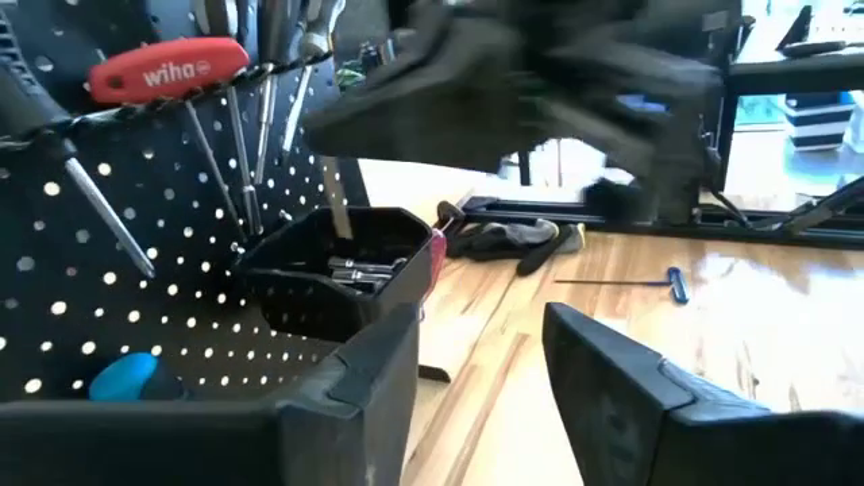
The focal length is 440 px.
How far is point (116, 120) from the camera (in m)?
0.22
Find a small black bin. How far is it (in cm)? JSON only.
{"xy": [313, 308], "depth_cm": 26.4}
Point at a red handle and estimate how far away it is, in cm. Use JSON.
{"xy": [172, 66], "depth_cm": 22.0}
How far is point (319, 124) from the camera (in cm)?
16.6
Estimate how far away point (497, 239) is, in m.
0.73
